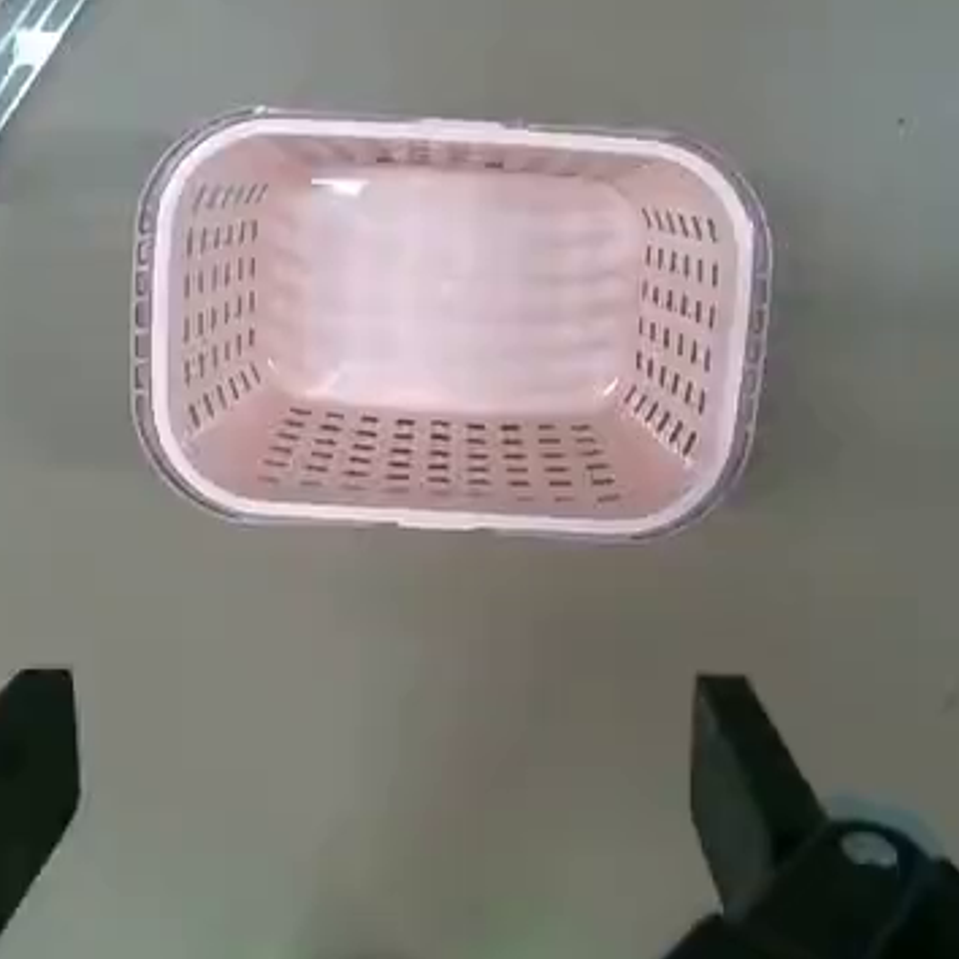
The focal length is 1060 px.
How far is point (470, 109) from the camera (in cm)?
65.4
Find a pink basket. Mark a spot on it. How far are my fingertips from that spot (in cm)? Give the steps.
Where the fingertips would meet: pixel (390, 689), depth: about 15.6 cm
Pink basket: pixel (456, 326), depth: about 67.1 cm
Forward = object depth - fingertip depth = 67.1 - 15.6 = 51.5 cm
Right of the fingertips: about 1.5 cm
Down from the fingertips: about -6.5 cm
Straight-line distance = sqrt(forward^2 + right^2 + down^2) = sqrt(51.5^2 + 1.5^2 + (-6.5)^2) = 51.9 cm
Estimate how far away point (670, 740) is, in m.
0.726
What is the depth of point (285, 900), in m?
0.746
